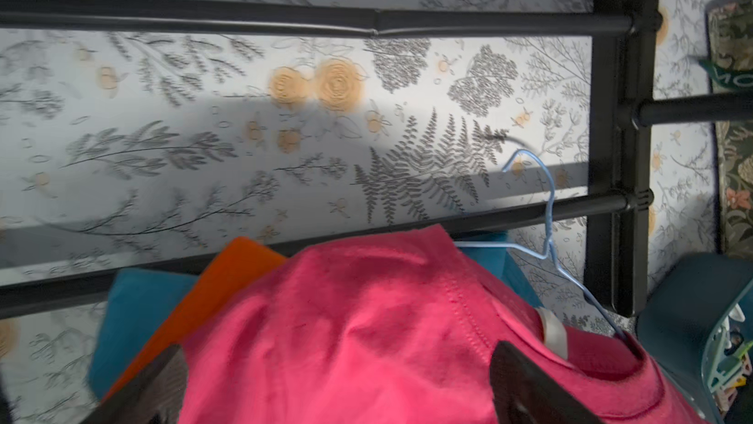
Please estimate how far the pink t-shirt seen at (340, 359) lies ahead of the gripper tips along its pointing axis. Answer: I'd say 35 millimeters.
